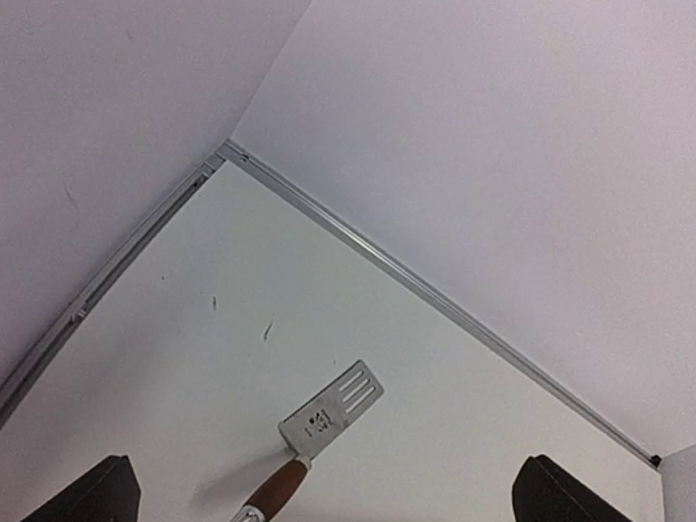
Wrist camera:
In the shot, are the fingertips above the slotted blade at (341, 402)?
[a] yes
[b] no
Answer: b
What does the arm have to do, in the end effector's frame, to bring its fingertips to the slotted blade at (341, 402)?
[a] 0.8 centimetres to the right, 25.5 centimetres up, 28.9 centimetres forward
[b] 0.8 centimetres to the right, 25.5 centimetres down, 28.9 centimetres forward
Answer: b
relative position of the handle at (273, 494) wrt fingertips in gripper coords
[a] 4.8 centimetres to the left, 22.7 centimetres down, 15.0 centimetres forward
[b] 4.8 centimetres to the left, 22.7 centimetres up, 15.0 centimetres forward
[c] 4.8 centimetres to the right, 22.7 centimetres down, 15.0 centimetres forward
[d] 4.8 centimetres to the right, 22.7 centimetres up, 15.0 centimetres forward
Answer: a
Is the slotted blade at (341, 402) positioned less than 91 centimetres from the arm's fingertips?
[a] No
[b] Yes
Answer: b
